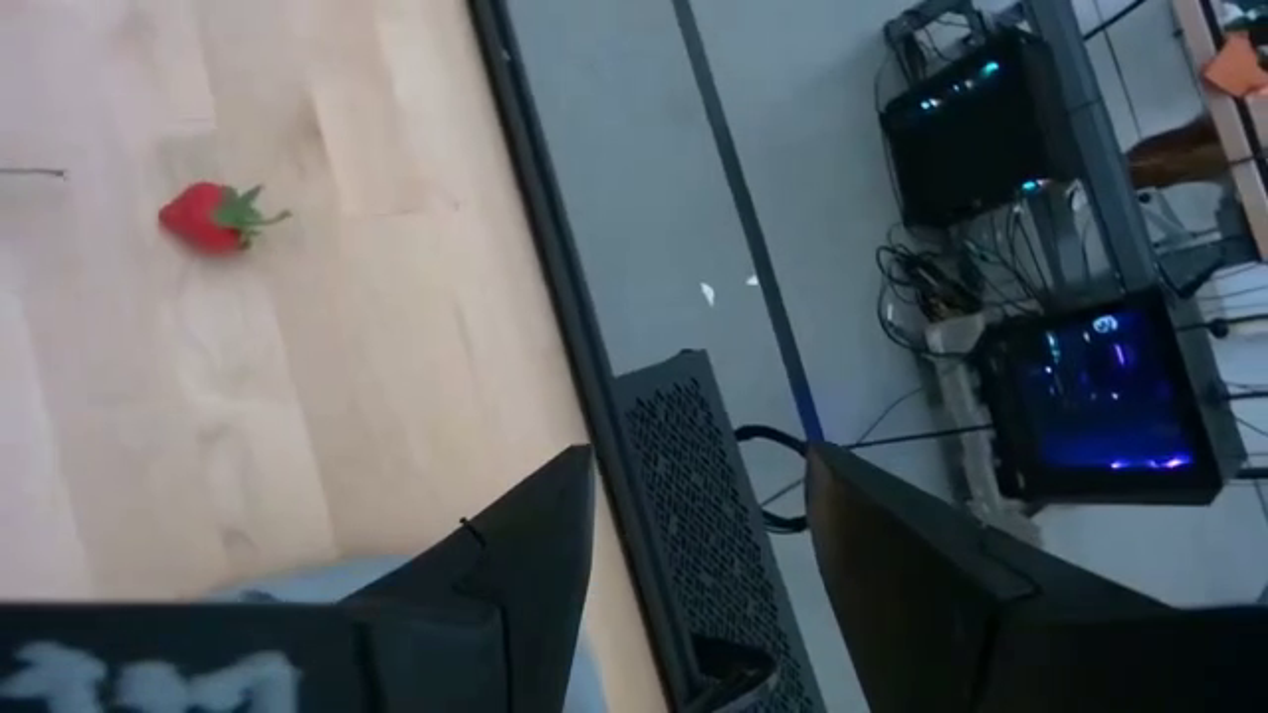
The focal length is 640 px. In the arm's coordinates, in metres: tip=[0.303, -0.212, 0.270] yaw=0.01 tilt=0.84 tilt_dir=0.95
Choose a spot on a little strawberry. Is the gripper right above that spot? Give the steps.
Little strawberry: at (209, 216)
Spot straight below the gripper: (361, 521)
Gap right in the picture ≈ -0.091 m
Gap up in the picture ≈ 0.136 m
Picture right, in the arm's axes = (cos(yaw), sin(yaw)) = (cos(0.01), sin(0.01)) = (1.000, 0.010)
Picture up, in the arm's axes = (-sin(yaw), cos(yaw)) = (-0.010, 1.000)
Move = gap right · picture right + gap up · picture up = -0.091 · (1.000, 0.010) + 0.136 · (-0.010, 1.000) = (-0.092, 0.135) m
New position = tip + move = (0.303, -0.212) + (-0.092, 0.135) = (0.211, -0.077) m
Distance to move = √((-0.092)² + 0.135²) = 0.163 m
Lined up (within 0.02 m)? 0.163 ≥ 0.02, so no
